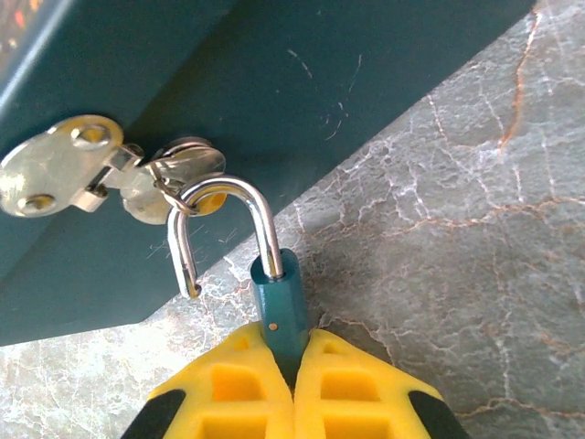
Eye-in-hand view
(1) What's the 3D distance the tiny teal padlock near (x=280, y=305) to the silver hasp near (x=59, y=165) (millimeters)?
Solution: About 49 mm apart.
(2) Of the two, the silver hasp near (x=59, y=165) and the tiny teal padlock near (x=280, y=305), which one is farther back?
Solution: It's the tiny teal padlock.
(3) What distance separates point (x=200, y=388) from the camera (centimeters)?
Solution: 6.5 cm, roughly.
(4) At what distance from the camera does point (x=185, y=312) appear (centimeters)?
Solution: 12.5 cm.
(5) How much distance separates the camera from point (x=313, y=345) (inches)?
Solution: About 3.3 in.
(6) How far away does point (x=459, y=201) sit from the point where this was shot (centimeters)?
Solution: The camera is 8.3 cm from point (x=459, y=201).
